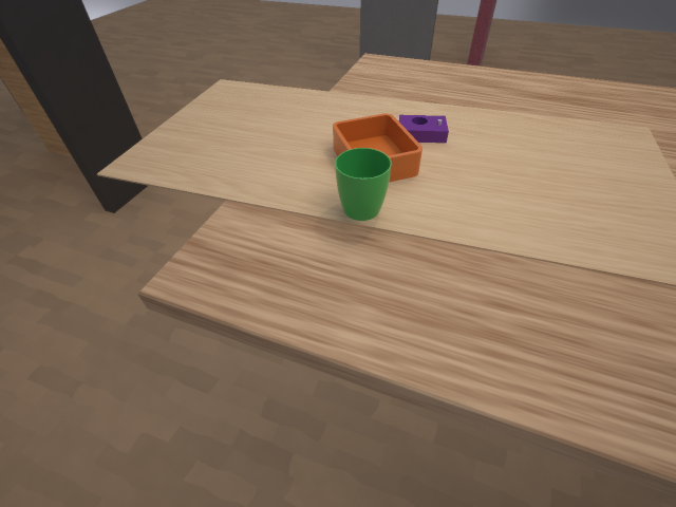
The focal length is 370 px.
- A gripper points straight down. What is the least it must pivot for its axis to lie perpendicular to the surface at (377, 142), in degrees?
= 1
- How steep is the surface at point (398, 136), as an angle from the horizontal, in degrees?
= 89
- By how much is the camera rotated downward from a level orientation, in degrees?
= 46
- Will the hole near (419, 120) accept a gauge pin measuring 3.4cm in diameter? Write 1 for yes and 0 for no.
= 0
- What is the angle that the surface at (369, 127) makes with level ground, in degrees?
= 90
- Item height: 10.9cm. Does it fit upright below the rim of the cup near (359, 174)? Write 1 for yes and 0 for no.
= 0
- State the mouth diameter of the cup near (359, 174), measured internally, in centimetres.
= 5.5
